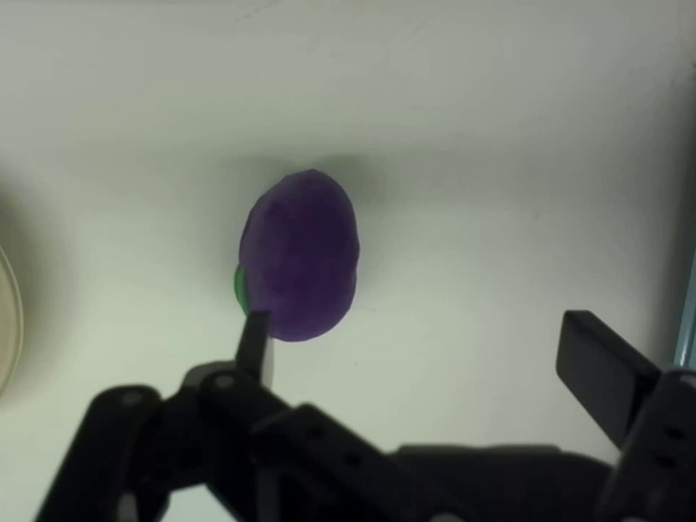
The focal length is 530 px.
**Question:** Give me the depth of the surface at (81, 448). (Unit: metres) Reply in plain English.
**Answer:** The surface at (81, 448) sits 0.091 metres from the camera.

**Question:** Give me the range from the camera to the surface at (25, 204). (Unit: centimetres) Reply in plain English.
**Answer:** The z-distance from the camera to the surface at (25, 204) is 29.1 centimetres.

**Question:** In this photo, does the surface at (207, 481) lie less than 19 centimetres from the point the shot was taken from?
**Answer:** yes

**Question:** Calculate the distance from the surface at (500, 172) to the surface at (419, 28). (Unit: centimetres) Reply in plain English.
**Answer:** The distance of the surface at (500, 172) from the surface at (419, 28) is about 9.4 centimetres.

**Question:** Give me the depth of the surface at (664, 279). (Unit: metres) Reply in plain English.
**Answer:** From the lens, the surface at (664, 279) is about 0.342 metres away.

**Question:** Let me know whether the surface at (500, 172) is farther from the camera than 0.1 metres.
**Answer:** yes

